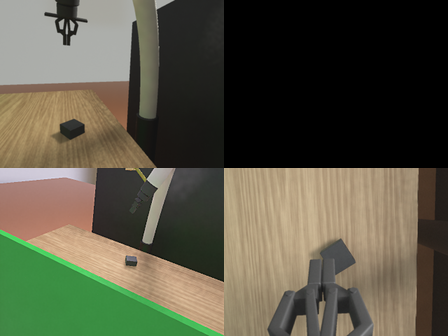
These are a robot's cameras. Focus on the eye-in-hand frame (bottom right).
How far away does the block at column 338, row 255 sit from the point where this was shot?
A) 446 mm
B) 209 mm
A) 446 mm
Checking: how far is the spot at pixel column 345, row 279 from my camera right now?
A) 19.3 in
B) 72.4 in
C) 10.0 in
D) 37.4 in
A) 19.3 in
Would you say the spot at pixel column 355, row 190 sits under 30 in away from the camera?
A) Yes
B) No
A) Yes
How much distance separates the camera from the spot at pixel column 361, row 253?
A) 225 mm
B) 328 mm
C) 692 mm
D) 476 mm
D) 476 mm
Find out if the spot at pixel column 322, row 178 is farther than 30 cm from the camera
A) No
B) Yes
B) Yes
